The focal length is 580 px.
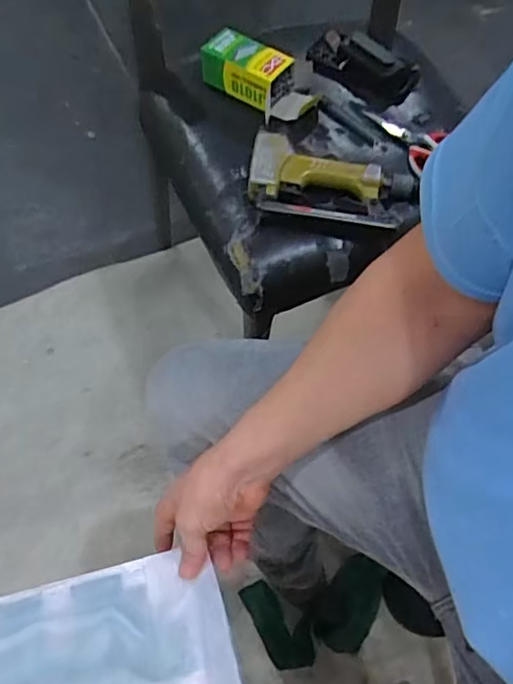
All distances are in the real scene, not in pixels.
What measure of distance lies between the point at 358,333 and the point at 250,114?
0.547 m

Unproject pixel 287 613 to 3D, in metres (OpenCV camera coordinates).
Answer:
(0.050, 0.437, 0.904)

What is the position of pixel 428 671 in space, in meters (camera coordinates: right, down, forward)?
(0.269, 0.517, 0.861)

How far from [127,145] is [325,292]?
2.885 ft

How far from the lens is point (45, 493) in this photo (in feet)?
3.399

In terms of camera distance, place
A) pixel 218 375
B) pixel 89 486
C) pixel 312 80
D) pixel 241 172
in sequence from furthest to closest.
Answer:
pixel 89 486, pixel 312 80, pixel 241 172, pixel 218 375

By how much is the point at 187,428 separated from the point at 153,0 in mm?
592

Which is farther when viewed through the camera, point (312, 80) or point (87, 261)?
point (87, 261)

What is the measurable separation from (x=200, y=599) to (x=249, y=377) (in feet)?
0.714

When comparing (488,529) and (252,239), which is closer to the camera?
(488,529)

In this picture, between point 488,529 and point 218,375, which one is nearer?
point 488,529

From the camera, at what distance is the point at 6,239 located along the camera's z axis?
4.447 feet

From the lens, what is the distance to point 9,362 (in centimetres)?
117.2

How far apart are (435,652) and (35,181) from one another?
51.74 inches

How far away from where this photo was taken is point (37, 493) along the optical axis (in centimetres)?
103.4

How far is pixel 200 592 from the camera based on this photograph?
1.793ft

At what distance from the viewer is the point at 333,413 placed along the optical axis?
474 millimetres

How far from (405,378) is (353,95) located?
22.59 inches

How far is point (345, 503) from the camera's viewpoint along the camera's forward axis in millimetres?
521

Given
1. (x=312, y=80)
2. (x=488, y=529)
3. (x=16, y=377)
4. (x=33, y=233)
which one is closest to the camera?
(x=488, y=529)

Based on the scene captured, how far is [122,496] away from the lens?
40.36 inches

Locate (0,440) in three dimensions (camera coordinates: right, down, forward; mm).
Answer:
(-471, 184, 1091)

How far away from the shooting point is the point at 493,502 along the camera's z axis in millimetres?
336
